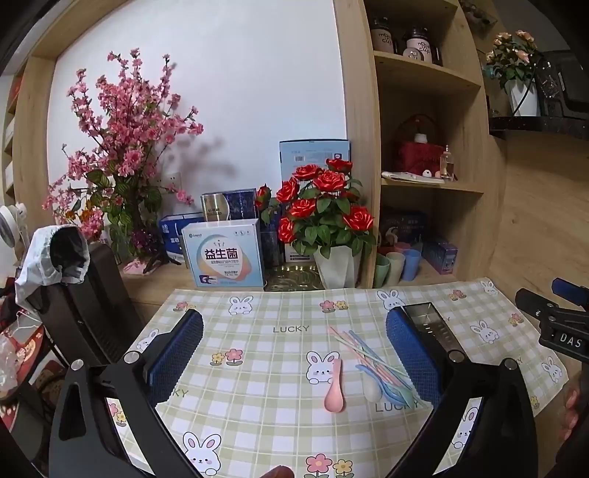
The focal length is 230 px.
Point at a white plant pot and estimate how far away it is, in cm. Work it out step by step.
Pixel: (338, 271)
Opposite edges: (318, 269), (359, 265)
Apparent size = sqrt((359 - 318)^2 + (269 - 265)^2) = 41 px
Real size: about 13.0 cm
Depth = focal length * real size / apparent size = 230 * 13.0 / 41 = 72.9 cm
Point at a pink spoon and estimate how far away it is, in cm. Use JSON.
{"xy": [334, 399], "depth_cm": 35.2}
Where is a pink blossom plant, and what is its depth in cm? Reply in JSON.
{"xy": [138, 107], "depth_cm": 69.7}
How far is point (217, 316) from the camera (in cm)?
60.9
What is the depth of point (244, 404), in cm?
34.7
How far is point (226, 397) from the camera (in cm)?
36.0
